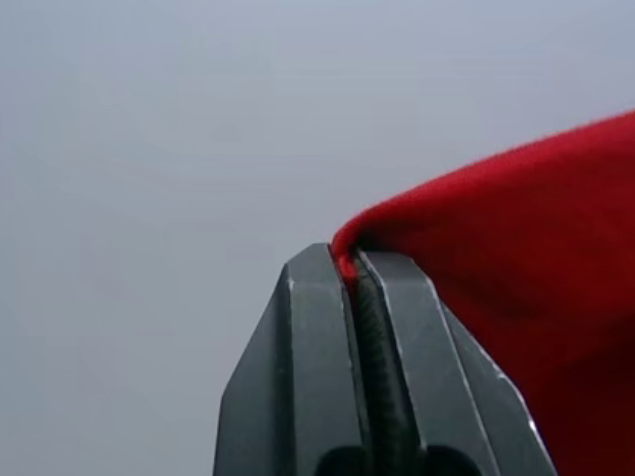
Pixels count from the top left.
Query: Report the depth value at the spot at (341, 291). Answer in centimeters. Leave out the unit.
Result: 7.8
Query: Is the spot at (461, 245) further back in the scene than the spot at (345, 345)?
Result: Yes.
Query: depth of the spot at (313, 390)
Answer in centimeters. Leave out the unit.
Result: 6.6
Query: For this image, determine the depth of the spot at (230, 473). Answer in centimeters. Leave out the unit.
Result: 6.2
